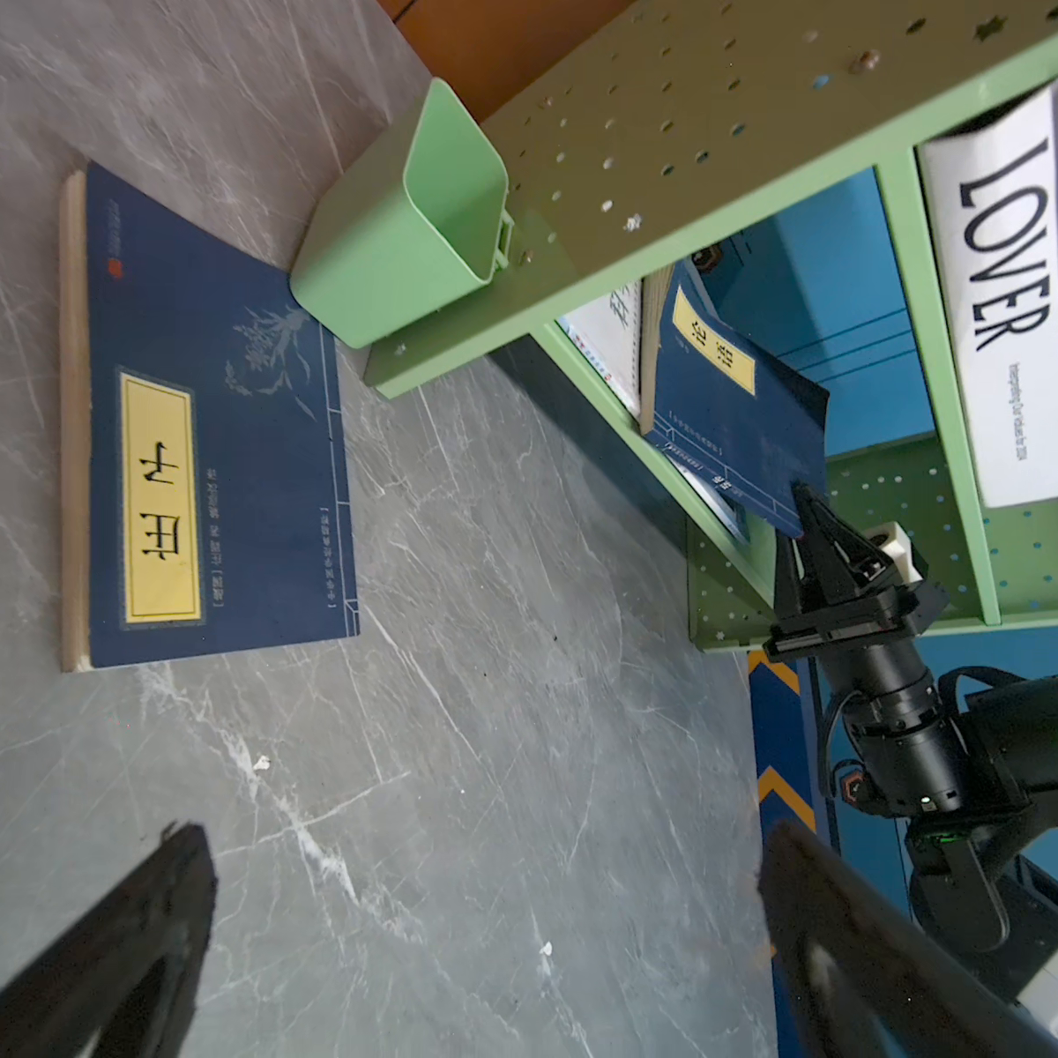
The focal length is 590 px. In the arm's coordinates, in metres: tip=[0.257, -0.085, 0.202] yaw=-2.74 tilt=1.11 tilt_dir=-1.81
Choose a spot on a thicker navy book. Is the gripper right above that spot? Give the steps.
Thicker navy book: at (222, 541)
Spot straight below the gripper: (56, 798)
Offset right in the image ~ 0.039 m
Offset up in the image ~ 0.095 m
Image right, in the arm's axes = (cos(yaw), sin(yaw)) = (cos(-2.74), sin(-2.74)) = (-0.920, -0.391)
Image up, in the arm's axes = (-sin(yaw), cos(yaw)) = (0.391, -0.920)
Move = offset right * image right + offset up * image up = 0.039 * (-0.920, -0.391) + 0.095 * (0.391, -0.920) = (0.001, -0.103) m
Goal = tip + move = (0.257, -0.085) + (0.001, -0.103) = (0.258, -0.188) m
Distance to move = sqrt(0.001**2 + (-0.103)**2) = 0.103 m
Lined up (within 0.02 m)? 0.103 >= 0.02, so no
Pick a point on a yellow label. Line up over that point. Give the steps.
Yellow label: at (157, 409)
Spot straight below the gripper: (56, 798)
Offset right in the image ~ 0.003 m
Offset up in the image ~ 0.140 m
Image right, in the arm's axes = (cos(yaw), sin(yaw)) = (cos(-2.74), sin(-2.74)) = (-0.920, -0.391)
Image up, in the arm's axes = (-sin(yaw), cos(yaw)) = (0.391, -0.920)
Move = offset right * image right + offset up * image up = 0.003 * (-0.920, -0.391) + 0.140 * (0.391, -0.920) = (0.052, -0.130) m
Goal = tip + move = (0.257, -0.085) + (0.052, -0.130) = (0.309, -0.215) m
Distance to move = sqrt(0.052**2 + (-0.130)**2) = 0.140 m
Lined up before the move (within 0.02 m)? 0.140 >= 0.02, so no
